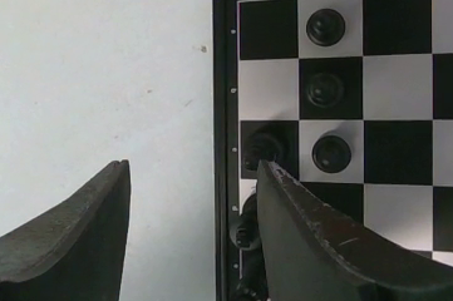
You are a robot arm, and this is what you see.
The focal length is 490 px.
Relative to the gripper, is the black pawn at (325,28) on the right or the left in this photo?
Right
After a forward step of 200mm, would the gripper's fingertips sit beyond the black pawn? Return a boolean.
True
